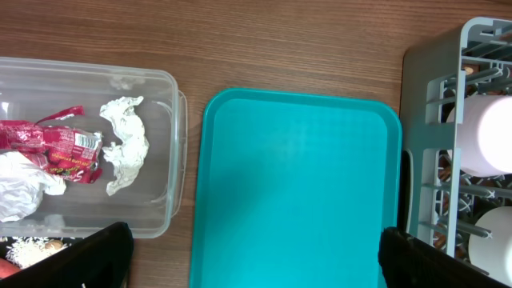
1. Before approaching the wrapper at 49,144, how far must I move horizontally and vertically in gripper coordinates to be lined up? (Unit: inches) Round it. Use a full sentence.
Aligning the claw with the wrapper at 49,144 in the gripper's own frame takes 11 inches left and 3 inches down.
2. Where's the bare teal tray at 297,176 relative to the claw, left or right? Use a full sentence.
With the gripper as reference, the bare teal tray at 297,176 sits to the right.
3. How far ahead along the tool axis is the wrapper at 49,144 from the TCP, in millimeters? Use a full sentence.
In the pointing direction, the distance still to close between the jaws and the wrapper at 49,144 is 239 millimeters.
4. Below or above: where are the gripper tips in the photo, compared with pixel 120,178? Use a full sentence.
In the photo, the gripper tips are below pixel 120,178.
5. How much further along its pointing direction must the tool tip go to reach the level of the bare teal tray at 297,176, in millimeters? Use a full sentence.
To be level with the bare teal tray at 297,176, the gripper must still advance 267 millimeters.
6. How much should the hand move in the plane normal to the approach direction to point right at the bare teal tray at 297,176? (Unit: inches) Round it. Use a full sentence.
Aligning the claw with the bare teal tray at 297,176 in the gripper's own frame takes 2 inches right and 6 inches down.
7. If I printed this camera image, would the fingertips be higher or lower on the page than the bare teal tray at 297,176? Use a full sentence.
In the camera image, the fingertips appear lower than the bare teal tray at 297,176.
